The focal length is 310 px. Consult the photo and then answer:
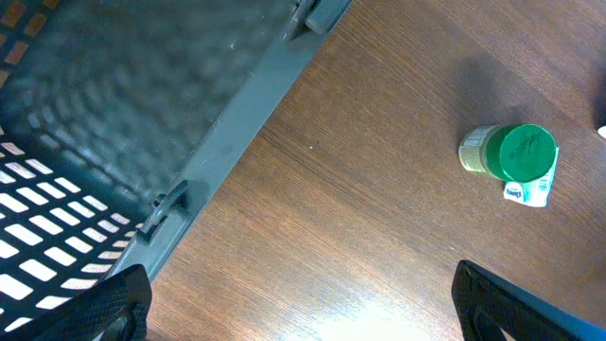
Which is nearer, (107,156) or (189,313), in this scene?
(107,156)

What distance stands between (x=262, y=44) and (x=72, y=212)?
0.884 feet

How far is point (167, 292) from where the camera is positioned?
1.351 ft

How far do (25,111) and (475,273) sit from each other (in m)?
0.462

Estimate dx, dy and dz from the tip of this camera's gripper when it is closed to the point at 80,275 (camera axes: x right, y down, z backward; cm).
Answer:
(-18.3, 5.2, -15.4)

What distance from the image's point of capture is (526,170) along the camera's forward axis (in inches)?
13.40

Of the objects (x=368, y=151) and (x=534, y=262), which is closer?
(x=368, y=151)

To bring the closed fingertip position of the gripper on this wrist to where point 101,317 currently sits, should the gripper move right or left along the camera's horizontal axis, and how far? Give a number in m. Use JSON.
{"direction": "left", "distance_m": 0.048}

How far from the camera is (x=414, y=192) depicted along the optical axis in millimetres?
422

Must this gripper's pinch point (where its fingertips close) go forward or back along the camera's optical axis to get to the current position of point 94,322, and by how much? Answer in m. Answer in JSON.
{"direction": "back", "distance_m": 0.025}

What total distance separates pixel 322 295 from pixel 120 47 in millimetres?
401

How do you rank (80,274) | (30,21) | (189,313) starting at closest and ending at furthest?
(80,274)
(30,21)
(189,313)

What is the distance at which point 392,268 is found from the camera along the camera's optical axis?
43.0 centimetres

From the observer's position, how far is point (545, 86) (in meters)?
0.421

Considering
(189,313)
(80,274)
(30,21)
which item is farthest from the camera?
(189,313)

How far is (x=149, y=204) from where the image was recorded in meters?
0.371

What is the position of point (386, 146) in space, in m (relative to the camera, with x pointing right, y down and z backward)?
(0.111, -0.033, -0.413)

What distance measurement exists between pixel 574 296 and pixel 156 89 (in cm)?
64.6

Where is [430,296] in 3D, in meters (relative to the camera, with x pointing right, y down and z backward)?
(0.181, 0.179, -0.438)

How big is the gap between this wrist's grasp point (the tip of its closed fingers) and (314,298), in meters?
0.362

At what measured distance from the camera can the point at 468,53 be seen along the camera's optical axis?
0.409 m

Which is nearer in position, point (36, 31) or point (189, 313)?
point (36, 31)

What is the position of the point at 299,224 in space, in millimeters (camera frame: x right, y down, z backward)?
(-6, 73, -415)

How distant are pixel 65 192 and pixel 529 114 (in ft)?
1.921

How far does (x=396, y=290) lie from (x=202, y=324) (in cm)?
27.4

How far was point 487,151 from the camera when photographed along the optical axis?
35.4 centimetres

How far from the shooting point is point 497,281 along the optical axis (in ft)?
0.261
